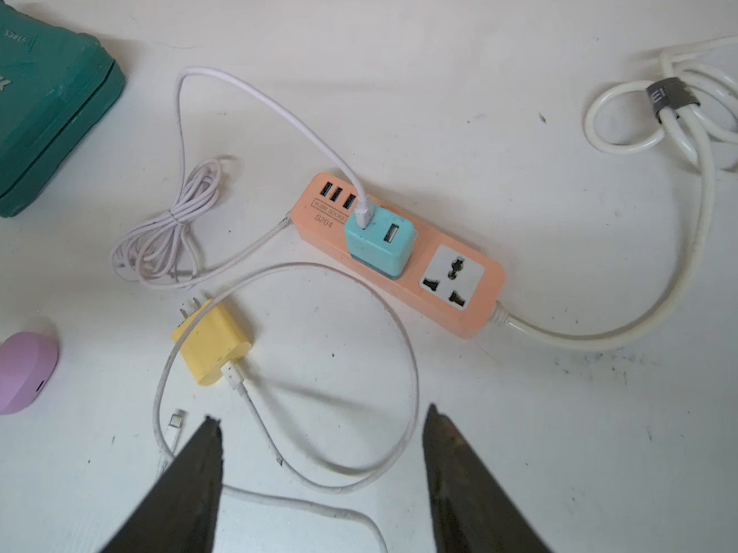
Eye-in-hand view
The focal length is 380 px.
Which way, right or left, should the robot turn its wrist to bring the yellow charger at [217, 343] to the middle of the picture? left
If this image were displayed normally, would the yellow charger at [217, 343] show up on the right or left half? left
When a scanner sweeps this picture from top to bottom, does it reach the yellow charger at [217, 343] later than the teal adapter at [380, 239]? yes
